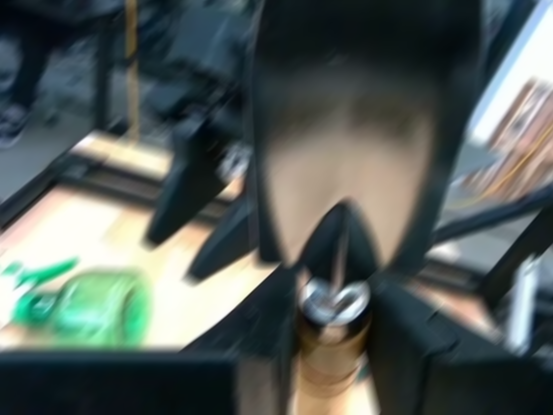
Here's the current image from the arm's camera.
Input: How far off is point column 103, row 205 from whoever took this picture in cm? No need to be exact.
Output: 56 cm
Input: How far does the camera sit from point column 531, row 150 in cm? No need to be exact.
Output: 316 cm
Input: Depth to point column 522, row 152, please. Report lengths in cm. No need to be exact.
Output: 319 cm
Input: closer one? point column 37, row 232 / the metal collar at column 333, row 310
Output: the metal collar at column 333, row 310
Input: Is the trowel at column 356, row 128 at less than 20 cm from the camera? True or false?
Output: true
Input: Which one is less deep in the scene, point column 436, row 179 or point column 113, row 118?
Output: point column 436, row 179
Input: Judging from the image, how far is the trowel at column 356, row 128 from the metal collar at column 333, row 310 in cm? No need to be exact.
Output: 4 cm
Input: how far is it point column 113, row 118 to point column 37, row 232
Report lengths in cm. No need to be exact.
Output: 210 cm
